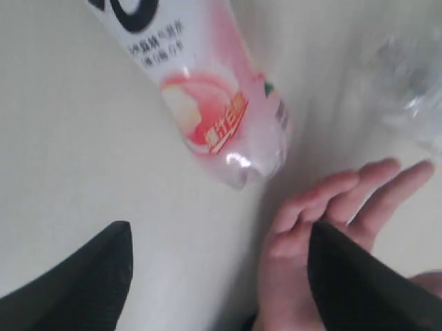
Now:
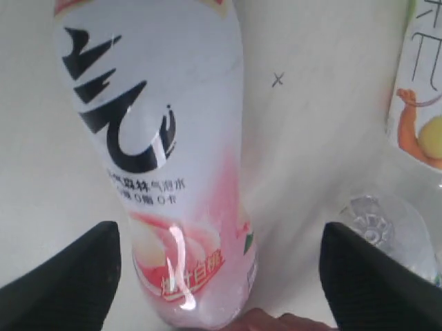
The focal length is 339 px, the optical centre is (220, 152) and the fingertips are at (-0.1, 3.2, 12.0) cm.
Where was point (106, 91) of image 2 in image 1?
out of view
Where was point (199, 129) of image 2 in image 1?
out of view
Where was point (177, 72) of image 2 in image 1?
out of view
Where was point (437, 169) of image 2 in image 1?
out of view
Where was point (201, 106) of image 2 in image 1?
out of view
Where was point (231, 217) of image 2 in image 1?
[241, 62]
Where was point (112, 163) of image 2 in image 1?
[126, 29]
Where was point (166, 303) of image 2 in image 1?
[216, 156]
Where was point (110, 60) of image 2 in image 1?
out of view
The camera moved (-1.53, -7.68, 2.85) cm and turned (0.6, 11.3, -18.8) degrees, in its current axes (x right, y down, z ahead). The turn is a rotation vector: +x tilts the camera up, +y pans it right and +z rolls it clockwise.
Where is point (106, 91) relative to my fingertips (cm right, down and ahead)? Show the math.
Same point in image 1: out of view, so can't triangulate
Estimated depth ≈ 10.5 cm
Right of the camera = (x - centre x) · depth / focal length = (106 - 220) · 10.5 / 339 = -3.5 cm
Down from the camera = (y - centre y) · depth / focal length = (91 - 152) · 10.5 / 339 = -1.9 cm
Offset = (right, down, depth) - fingertips = (-3.5, -1.9, 10.5) - (-0.1, 3.2, 12.0) = (-3.4, -5.1, -1.5) cm
Between the fingers? no
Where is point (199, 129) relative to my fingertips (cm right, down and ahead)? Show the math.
Same point in image 1: out of view, so can't triangulate
Estimated depth ≈ 12.1 cm
Right of the camera = (x - centre x) · depth / focal length = (199 - 220) · 12.1 / 339 = -0.7 cm
Down from the camera = (y - centre y) · depth / focal length = (129 - 152) · 12.1 / 339 = -0.8 cm
Offset = (right, down, depth) - fingertips = (-0.7, -0.8, 12.1) - (-0.1, 3.2, 12.0) = (-0.6, -4.0, 0.1) cm
Between the fingers? no
